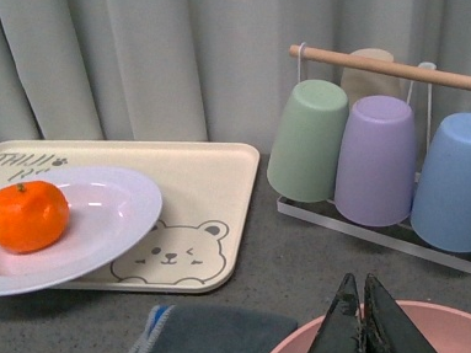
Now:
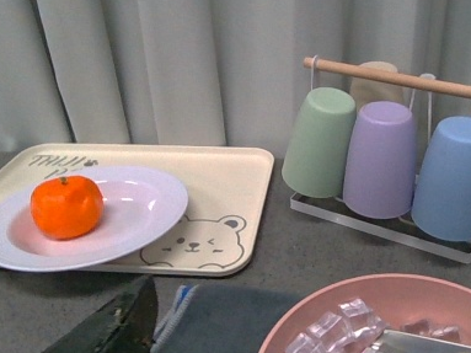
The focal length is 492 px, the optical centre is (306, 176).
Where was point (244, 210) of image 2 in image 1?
[226, 215]
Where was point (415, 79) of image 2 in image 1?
[413, 69]
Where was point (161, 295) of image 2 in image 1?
[134, 316]
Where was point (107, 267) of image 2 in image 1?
[73, 285]
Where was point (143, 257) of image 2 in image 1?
[114, 271]
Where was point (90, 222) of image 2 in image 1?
[54, 231]
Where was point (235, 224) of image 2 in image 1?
[216, 231]
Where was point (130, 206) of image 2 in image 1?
[99, 211]
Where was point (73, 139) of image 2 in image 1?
[40, 135]
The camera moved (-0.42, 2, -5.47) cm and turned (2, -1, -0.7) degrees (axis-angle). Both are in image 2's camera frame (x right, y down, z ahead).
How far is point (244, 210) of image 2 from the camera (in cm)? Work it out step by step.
In image 1: (226, 215)
Lens distortion: small
With the camera's turn undone = (226, 215) rotated by (-2, 1, 0.7) degrees = (234, 231)
Disparity in y = 231 - 210 = 21 px
Pixels from centre = 231 - 176 = 55 px
Depth = (focal length × move down - pixels from centre × move ahead) / disparity = (492 × 2 - 55 × (-5.47)) / 21 = (984 - (-300.85)) / 21 = 1284.85 / 21 = 61.2 cm
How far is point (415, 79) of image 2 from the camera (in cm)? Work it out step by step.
In image 1: (413, 69)
Lens distortion: small
With the camera's turn undone = (413, 69) rotated by (-2, 1, 0.7) degrees = (422, 88)
Disparity in y = 88 - 79 = 9 px, too small to triangulate
Estimated depth ≈ 53.2 cm
